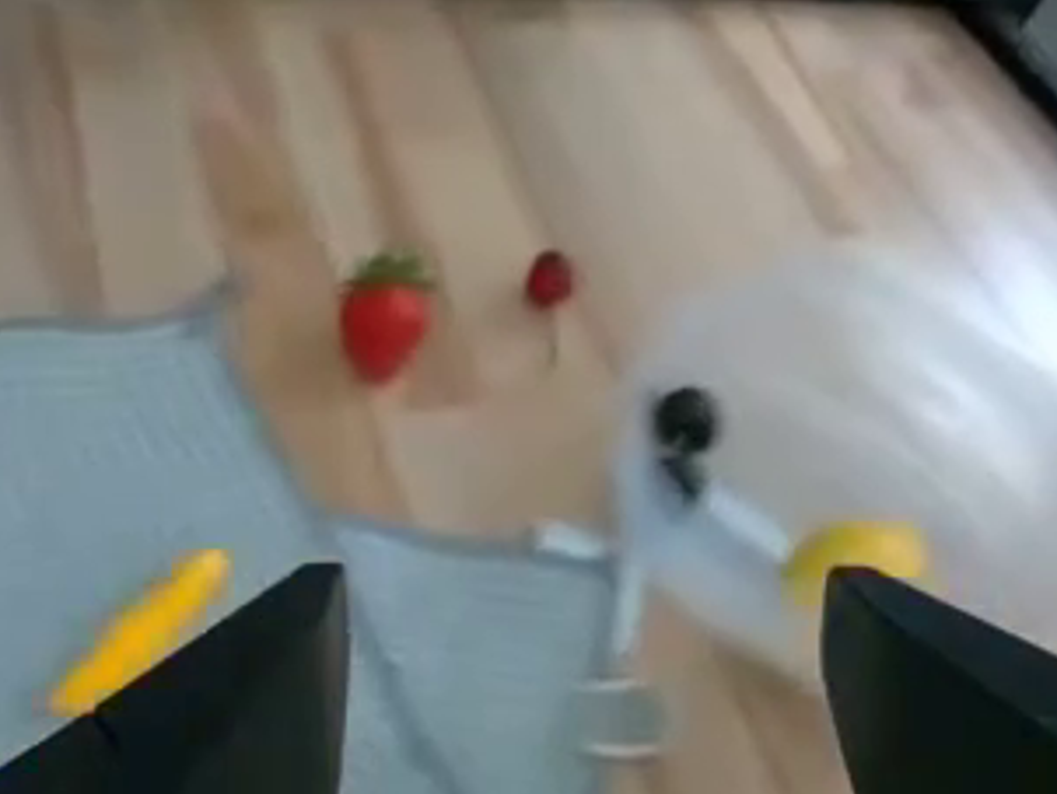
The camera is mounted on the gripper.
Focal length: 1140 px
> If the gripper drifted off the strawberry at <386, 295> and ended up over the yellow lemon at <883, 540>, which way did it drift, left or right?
right
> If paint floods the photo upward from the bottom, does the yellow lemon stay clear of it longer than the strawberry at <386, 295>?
no
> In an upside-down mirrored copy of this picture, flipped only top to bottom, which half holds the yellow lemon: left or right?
right
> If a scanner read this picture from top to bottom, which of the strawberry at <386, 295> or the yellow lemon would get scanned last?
the yellow lemon
